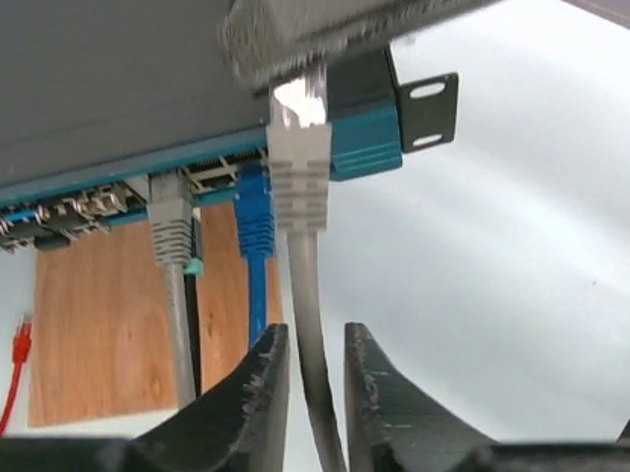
<question>Less than 27 centimeters from the camera: is that where the surface at (448, 246) is? Yes or no?</question>
<answer>no</answer>
<question>Can you measure the surface at (2, 431) to the surface at (448, 246)? Answer in centimeters.</question>
<answer>40.8 centimeters</answer>
<question>How far is the surface at (245, 134) from where the picture was taken? Answer in centimeters.</question>
<answer>19.8 centimeters</answer>
<question>I'd like the distance from the camera to the surface at (559, 29). Answer in centimeters.</question>
<answer>55.3 centimeters</answer>
